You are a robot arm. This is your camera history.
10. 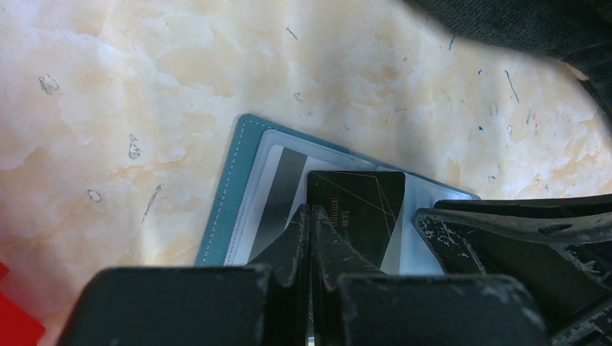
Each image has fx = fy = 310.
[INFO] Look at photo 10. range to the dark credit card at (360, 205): 161 millimeters
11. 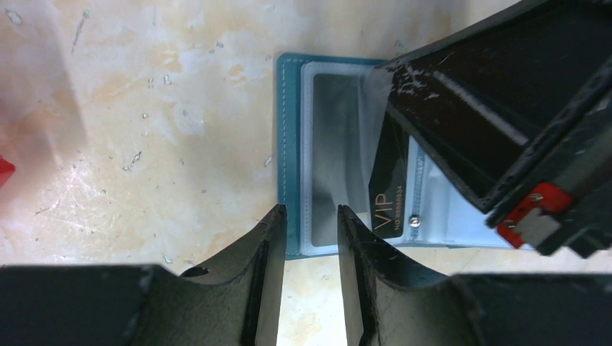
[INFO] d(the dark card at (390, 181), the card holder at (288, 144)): 60 millimeters
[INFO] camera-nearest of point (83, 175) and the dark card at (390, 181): point (83, 175)
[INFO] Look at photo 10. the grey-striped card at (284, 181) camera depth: 156 millimeters
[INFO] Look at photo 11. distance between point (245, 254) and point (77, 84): 111 millimeters
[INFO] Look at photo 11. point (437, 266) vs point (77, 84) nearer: point (77, 84)
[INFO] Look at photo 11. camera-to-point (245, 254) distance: 85 millimeters
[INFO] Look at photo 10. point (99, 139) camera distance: 130 millimeters
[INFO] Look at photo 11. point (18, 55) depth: 124 millimeters
